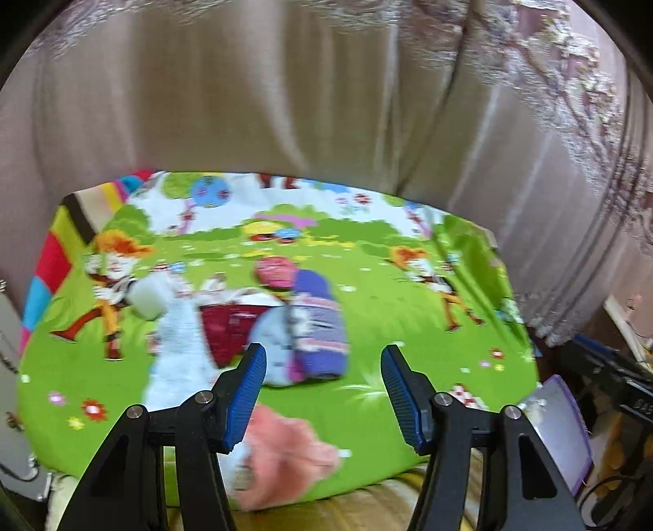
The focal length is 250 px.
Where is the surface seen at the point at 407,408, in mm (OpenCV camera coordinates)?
(30, 44, 77)

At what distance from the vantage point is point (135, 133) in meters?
0.378

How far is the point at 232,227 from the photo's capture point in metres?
0.495

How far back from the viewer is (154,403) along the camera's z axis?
182 millimetres

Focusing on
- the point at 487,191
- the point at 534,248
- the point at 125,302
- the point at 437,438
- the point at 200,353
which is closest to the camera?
the point at 437,438

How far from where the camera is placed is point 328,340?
0.270m

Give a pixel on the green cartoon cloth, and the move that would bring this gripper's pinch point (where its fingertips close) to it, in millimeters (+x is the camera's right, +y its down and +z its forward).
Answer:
(408, 311), offset (146, 14, 274)

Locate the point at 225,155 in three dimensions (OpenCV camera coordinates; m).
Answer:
(-0.223, -0.294, 0.501)

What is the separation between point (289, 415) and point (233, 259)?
27.9 cm

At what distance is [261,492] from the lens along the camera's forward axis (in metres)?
0.144

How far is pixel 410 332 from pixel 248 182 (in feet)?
1.613

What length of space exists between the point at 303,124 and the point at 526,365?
0.687 m

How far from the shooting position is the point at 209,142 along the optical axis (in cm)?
46.3

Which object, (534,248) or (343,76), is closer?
(343,76)

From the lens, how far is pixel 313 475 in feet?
0.561

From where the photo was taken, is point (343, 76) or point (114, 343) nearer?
point (114, 343)

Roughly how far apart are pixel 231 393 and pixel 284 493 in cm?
15.5

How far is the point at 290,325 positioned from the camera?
0.266m
